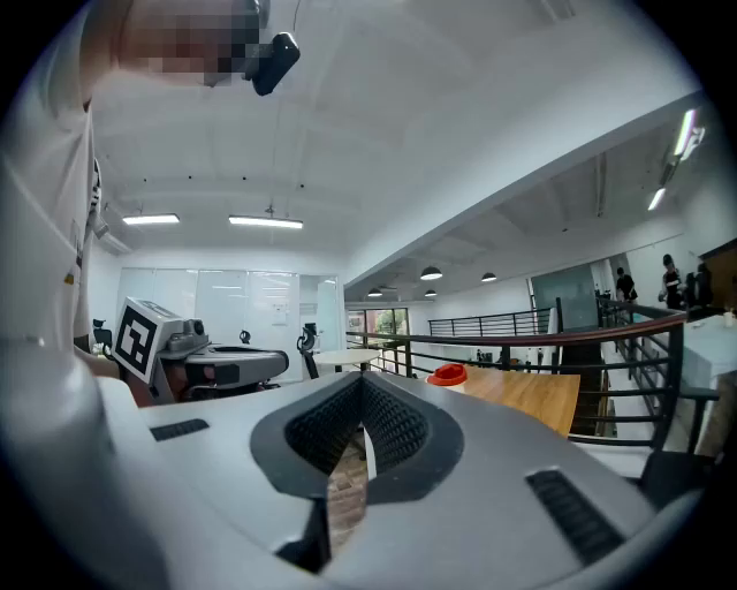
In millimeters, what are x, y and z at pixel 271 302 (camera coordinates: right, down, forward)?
(-2039, 276, 3514)

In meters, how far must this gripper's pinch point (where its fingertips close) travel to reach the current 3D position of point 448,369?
0.814

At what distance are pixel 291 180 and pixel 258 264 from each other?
193.0 centimetres

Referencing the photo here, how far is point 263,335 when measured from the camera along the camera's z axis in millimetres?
3298

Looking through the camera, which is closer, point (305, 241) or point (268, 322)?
point (268, 322)

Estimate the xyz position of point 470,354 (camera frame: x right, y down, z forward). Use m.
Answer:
(4.675, 2.861, 6.750)

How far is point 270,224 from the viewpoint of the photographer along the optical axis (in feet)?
8.424

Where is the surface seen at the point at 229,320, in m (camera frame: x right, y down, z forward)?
(-2.821, 0.651, 3.069)

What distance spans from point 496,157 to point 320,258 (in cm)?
380.2

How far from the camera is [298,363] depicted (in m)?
3.517

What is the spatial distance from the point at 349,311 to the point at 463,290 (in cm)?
531.7

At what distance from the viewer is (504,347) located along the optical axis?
1154 millimetres

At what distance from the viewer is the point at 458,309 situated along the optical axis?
7.603 metres

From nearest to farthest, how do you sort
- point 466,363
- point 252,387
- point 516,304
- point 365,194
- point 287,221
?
1. point 252,387
2. point 466,363
3. point 287,221
4. point 365,194
5. point 516,304

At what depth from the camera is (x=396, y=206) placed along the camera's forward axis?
97.18 inches

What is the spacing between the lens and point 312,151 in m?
2.248

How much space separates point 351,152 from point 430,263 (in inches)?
215.33

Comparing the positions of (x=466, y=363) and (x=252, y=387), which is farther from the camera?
(x=466, y=363)

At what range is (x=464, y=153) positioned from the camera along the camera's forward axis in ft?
4.501

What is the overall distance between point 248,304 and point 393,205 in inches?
135.36

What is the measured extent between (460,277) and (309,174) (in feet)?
22.955

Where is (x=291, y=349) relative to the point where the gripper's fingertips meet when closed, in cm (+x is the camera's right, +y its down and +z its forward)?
(-157.5, 124.8, 339.3)

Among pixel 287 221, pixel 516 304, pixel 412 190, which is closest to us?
pixel 412 190

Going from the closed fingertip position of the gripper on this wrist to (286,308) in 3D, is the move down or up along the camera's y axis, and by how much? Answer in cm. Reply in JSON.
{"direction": "down", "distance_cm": 35.4}

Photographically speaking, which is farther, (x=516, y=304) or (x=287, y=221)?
(x=516, y=304)

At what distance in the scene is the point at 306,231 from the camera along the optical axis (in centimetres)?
403.4

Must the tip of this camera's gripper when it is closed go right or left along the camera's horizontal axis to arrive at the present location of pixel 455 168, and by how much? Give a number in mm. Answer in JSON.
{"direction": "right", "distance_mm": 967}
